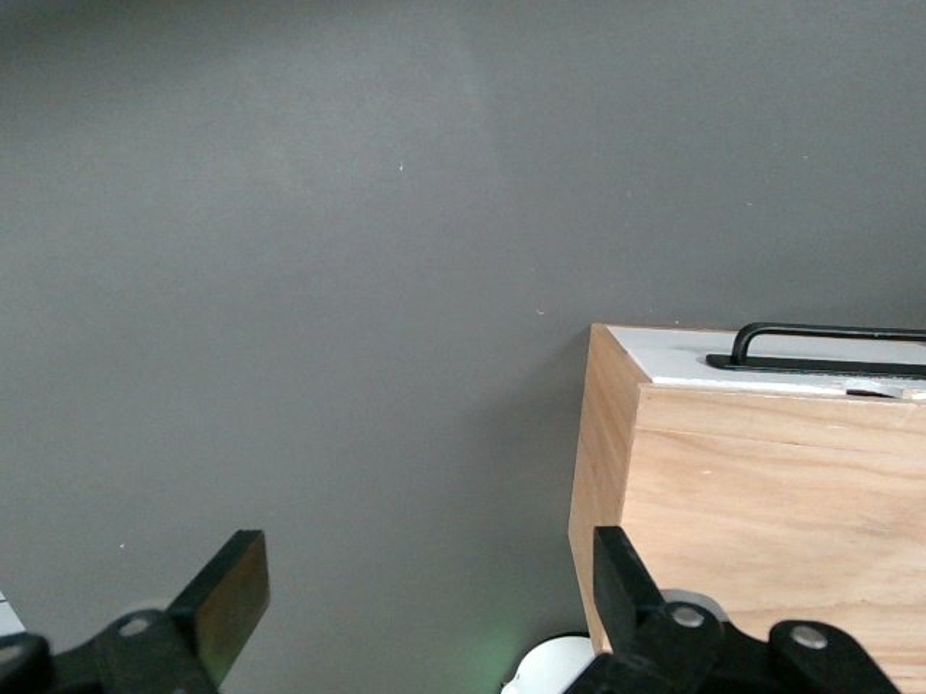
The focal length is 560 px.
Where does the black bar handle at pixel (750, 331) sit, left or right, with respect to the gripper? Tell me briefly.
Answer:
Should be right.
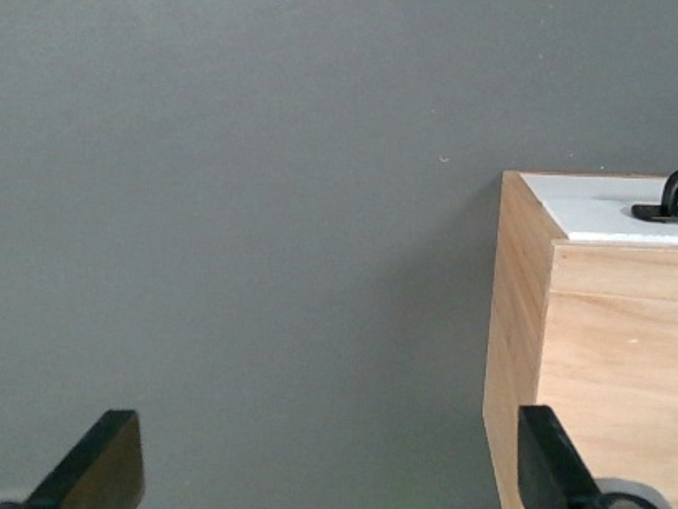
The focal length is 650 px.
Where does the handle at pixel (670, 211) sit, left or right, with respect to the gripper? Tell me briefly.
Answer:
Should be right.
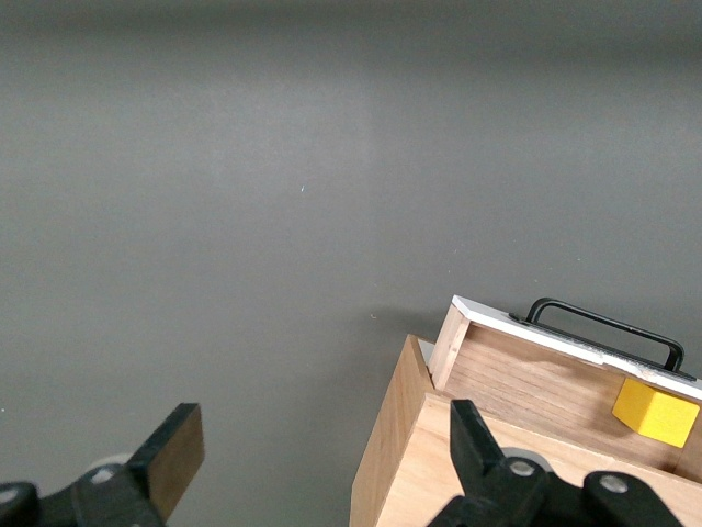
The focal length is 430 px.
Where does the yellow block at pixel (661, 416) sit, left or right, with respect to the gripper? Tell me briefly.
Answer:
Should be right.
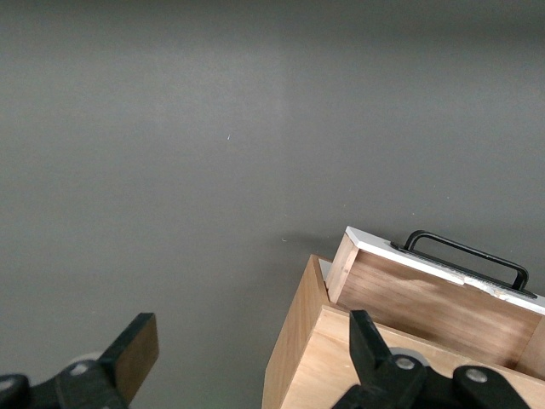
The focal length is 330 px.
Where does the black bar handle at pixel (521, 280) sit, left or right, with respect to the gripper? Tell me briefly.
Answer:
Should be right.
